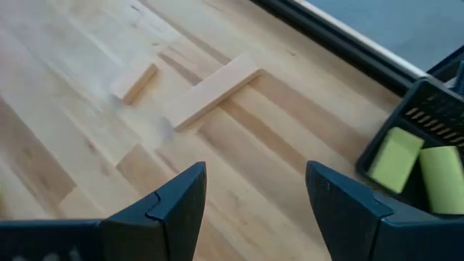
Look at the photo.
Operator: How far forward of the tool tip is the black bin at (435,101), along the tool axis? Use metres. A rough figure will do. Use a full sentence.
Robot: Looking down the gripper's axis, the fingertips are behind the black bin at (435,101) by 0.12m.
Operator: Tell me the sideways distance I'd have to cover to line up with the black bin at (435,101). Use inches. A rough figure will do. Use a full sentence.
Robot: The horizontal offset in the image from the tool tip to the black bin at (435,101) is 7in right.
